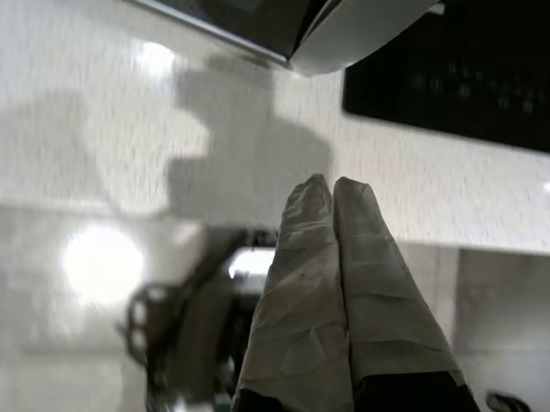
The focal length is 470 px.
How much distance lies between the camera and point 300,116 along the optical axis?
396mm

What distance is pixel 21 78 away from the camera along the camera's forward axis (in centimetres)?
34.3

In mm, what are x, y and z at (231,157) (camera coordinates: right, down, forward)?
(-35, -39, 380)

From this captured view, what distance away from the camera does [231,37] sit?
15.06 inches

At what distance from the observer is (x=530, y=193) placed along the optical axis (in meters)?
0.453

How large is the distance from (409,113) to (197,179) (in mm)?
197

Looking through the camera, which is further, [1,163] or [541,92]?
[541,92]

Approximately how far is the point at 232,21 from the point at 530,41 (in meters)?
0.295

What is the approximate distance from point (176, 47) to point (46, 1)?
3.82 inches

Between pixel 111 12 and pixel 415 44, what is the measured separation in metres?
0.258

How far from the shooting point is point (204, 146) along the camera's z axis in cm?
37.5

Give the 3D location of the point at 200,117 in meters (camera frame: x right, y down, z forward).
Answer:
(-0.059, -0.070, 0.375)

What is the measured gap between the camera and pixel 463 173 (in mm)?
432

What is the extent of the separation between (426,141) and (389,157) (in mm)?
41

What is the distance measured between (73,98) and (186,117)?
0.084 m

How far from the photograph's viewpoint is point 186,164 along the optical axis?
1.215ft

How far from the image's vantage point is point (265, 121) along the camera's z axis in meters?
0.388

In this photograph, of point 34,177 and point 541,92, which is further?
point 541,92

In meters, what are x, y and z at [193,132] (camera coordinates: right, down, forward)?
(-0.064, -0.058, 0.373)

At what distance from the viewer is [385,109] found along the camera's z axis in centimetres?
41.1
